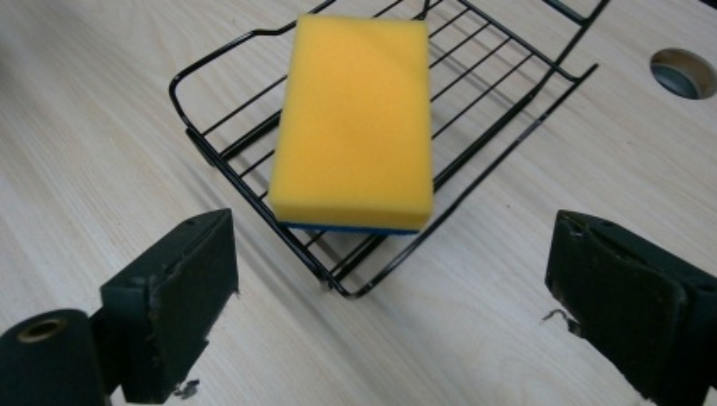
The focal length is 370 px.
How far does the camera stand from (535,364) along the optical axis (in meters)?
0.19

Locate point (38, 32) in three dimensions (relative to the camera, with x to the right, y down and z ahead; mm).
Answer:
(-244, -129, 279)

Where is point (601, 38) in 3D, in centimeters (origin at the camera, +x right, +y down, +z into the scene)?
(19.2, -13.0, 28.8)

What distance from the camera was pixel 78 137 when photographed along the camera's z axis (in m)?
0.24

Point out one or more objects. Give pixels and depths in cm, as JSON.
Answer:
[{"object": "rack", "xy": [220, 127], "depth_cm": 24.5}, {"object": "sponge", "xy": [355, 122], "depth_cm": 16.2}]

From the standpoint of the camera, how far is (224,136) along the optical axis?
243mm

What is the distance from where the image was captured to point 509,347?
0.637 ft

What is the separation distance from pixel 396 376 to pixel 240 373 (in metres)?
0.08

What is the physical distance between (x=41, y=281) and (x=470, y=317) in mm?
238

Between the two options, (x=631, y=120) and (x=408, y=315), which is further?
(x=631, y=120)

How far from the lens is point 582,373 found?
0.623ft

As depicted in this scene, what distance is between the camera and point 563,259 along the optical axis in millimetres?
84

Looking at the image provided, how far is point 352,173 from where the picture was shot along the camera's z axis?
0.15 m

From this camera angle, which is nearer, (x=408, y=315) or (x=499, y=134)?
(x=408, y=315)

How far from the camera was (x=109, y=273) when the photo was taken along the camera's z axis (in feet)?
0.67

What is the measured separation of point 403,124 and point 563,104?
0.540ft

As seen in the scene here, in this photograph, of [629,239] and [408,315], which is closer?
[629,239]

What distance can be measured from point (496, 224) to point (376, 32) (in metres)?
0.13
